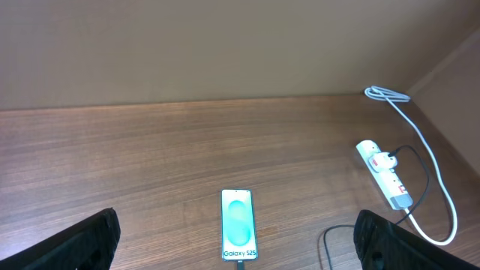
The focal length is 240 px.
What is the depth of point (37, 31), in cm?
41.7
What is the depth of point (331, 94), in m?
0.85
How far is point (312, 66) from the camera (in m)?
0.70
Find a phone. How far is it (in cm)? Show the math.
Location: (238, 233)
Edges: (222, 225), (254, 224)
Span in pixels = √((254 − 222)² + (225 − 224)²) = 32 px
Physical span ≈ 6.8 cm
Depth = focal length × physical span / span in pixels = 240 × 6.8 / 32 = 51.0 cm
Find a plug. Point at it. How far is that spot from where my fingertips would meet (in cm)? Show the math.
Where the fingertips would meet: at (237, 221), depth ≈ 9.5 cm
Plug: at (382, 162), depth ≈ 64.6 cm
Ahead = object depth − fingertip depth = 64.6 − 9.5 = 55.1 cm
Right of the fingertips ≈ 38.2 cm
Down from the fingertips ≈ 3.8 cm
Total distance = √(ahead² + right² + down²) = √(55.1² + 38.2² + 3.8²) = 67.2 cm
